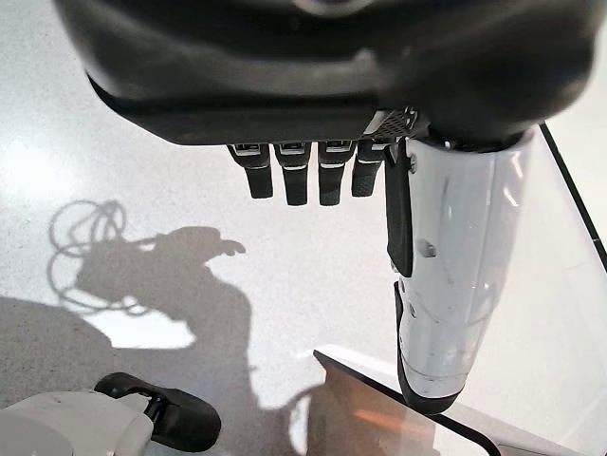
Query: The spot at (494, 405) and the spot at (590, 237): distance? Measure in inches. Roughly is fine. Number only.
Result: 37
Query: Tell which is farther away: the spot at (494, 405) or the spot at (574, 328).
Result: spot at (574, 328)
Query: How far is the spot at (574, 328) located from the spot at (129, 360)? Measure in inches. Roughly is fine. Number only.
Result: 49
